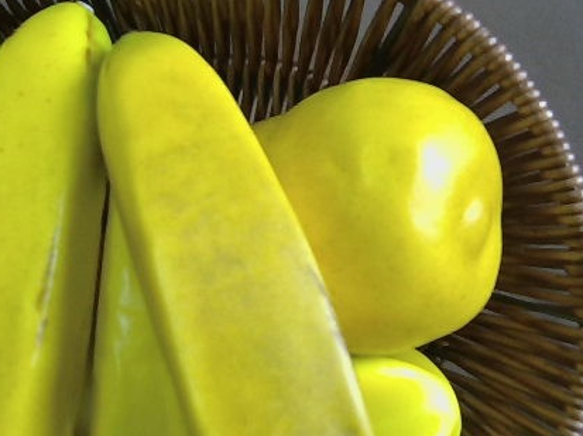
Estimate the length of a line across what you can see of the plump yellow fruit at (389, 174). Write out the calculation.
Physical size ~ 7.1 cm
Edge pixels: (350, 82), (456, 328)
Apparent size = sqrt((456 - 350)**2 + (328 - 82)**2) = 268 px
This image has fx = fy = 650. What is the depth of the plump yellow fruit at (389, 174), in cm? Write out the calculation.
Distance from the camera = focal length * physical size / apparent size = 650 * 7.1 / 268 = 17.2 cm
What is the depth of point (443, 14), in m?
0.182
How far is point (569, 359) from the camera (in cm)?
18.7
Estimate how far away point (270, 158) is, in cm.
18.0
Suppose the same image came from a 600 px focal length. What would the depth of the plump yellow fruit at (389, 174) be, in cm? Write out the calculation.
Distance from the camera = focal length * physical size / apparent size = 600 * 7.1 / 268 = 15.9 cm
